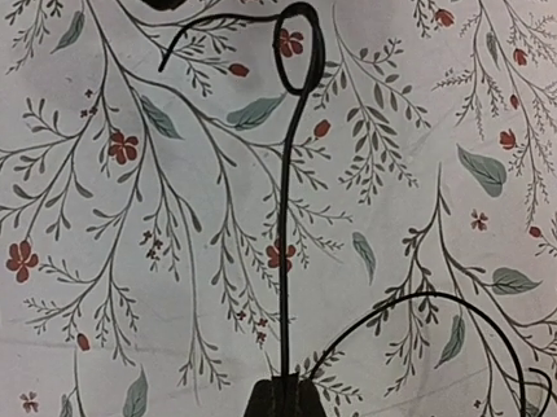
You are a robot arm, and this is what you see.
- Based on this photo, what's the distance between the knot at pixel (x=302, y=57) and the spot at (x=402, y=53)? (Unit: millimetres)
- It's about 54 mm.
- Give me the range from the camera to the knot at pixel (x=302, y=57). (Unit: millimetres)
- Maybe 209 mm.
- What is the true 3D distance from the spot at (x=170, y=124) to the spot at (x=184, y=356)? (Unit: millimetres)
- Looks like 106 mm.
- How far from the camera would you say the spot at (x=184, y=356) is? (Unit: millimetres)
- Close to 188 mm.
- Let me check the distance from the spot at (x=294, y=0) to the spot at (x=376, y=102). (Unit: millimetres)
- ~69 mm
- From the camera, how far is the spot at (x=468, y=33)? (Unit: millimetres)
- I'd say 222 mm.
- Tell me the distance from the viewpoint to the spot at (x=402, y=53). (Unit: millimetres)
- Maybe 216 mm.
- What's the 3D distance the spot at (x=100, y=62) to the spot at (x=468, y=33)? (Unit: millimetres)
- About 201 mm apart.
